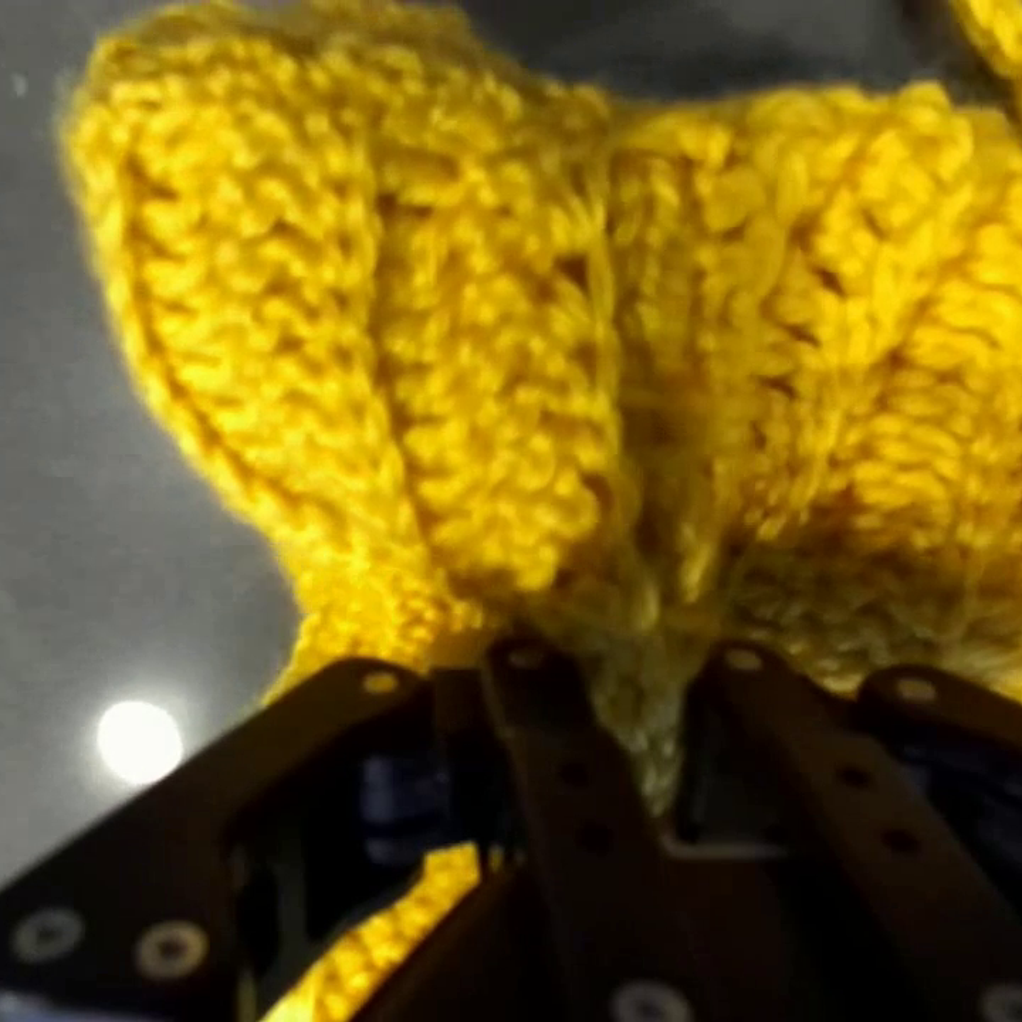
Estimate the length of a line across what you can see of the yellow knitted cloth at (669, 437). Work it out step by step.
True size: about 9.1 cm
Opposite edges: (669, 102), (669, 809)
Size in pixels = 809 - 102 = 707 px
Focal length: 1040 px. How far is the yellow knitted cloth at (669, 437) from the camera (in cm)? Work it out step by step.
Depth = focal length * true size / size in pixels = 1040 * 9.1 / 707 = 13.4 cm
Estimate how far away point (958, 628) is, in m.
0.141
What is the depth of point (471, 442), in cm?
13.1
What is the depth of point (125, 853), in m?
0.092
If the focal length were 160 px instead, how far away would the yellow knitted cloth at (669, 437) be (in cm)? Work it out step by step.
Depth = focal length * true size / size in pixels = 160 * 9.1 / 707 = 2.1 cm
